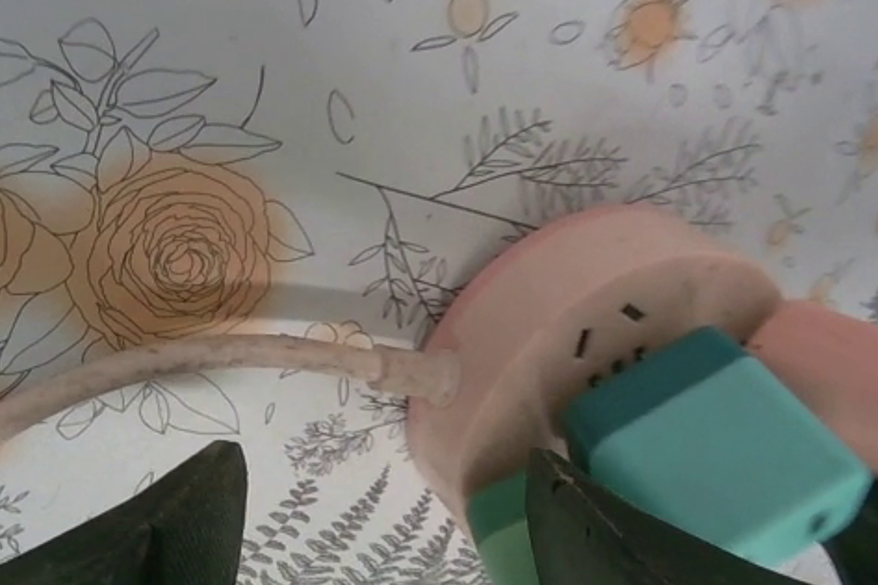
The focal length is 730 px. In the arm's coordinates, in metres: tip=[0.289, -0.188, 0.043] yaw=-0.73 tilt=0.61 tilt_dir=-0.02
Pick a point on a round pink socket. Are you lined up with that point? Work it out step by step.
Round pink socket: at (533, 348)
Going straight down, the gripper lands at: (319, 386)
Error right in the image: about 0.038 m
Error up in the image: about 0.016 m
Image right, in the arm's axes = (cos(yaw), sin(yaw)) = (cos(-0.73), sin(-0.73)) = (0.745, -0.667)
Image up, in the arm's axes = (-sin(yaw), cos(yaw)) = (0.667, 0.745)
Move = error right * image right + error up * image up = 0.038 * (0.745, -0.667) + 0.016 * (0.667, 0.745) = (0.039, -0.013) m
Goal = tip + move = (0.289, -0.188) + (0.039, -0.013) = (0.328, -0.201) m
Distance to move = sqrt(0.039^2 + (-0.013)^2) = 0.041 m
Lined up (within 0.02 m)? 0.041 >= 0.02, so no
